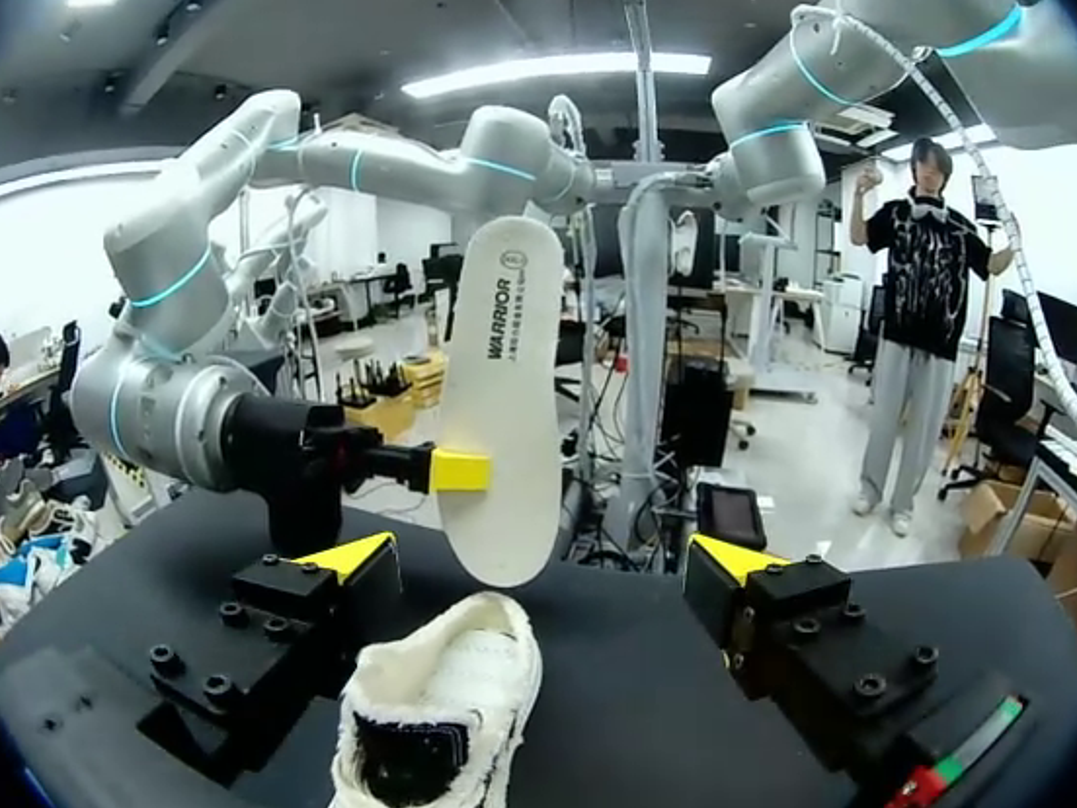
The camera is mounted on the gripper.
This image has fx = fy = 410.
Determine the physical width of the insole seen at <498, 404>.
7.2 cm

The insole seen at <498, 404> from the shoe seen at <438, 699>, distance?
20.6 cm

